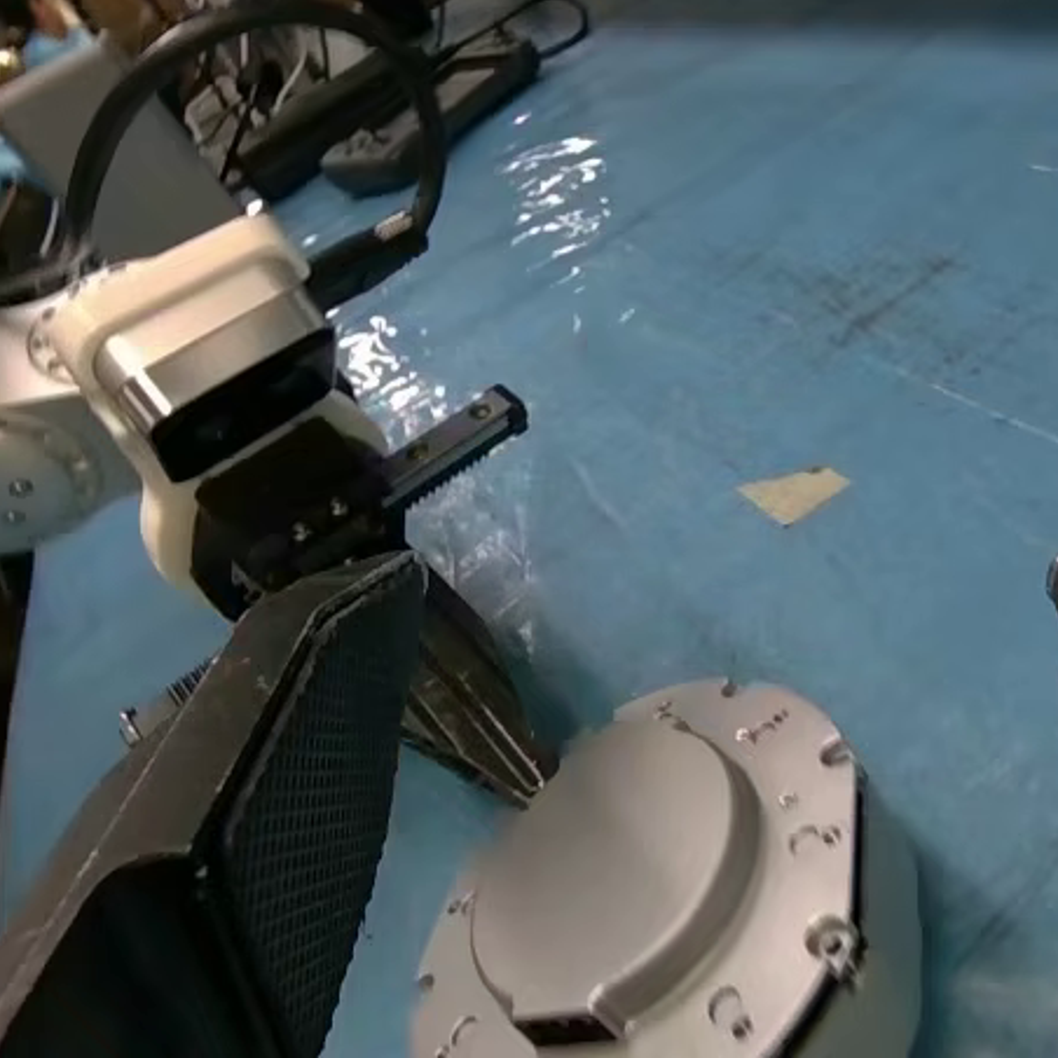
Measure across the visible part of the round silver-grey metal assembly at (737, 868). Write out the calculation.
Actual size ≈ 7.8 cm
Edge pixels: (471, 868), (914, 868)
Apparent size = 914 - 471 = 443 px
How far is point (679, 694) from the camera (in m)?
0.192
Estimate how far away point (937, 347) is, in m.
0.306
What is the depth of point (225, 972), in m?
0.059
